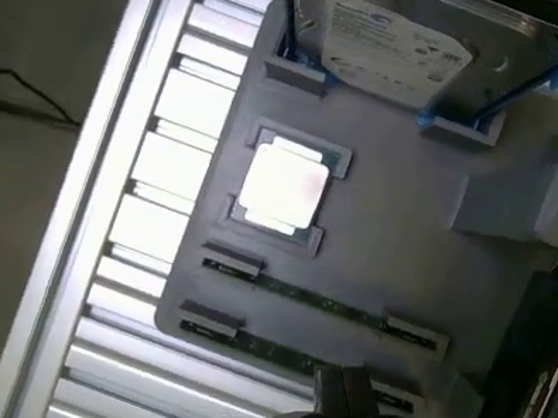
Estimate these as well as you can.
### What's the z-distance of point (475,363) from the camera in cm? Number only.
31.5

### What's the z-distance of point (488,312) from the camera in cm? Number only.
31.4

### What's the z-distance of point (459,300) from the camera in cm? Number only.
31.5

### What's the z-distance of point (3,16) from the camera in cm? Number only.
117.4

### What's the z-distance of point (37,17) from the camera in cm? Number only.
117.0

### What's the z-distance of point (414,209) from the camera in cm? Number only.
31.7

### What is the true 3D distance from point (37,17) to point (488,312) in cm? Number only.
115.2

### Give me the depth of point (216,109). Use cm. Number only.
33.1

